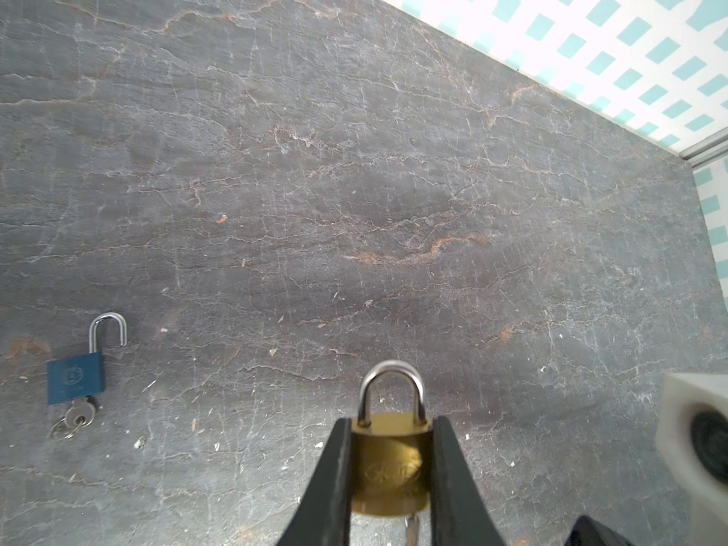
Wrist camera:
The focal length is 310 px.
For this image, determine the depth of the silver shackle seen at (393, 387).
About 26.9 cm.
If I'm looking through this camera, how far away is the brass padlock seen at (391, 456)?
About 7.9 cm.
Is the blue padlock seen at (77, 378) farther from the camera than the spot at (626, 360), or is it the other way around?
The spot at (626, 360).
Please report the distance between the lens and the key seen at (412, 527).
About 6.0 cm.
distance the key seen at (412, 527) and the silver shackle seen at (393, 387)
About 21.5 cm.
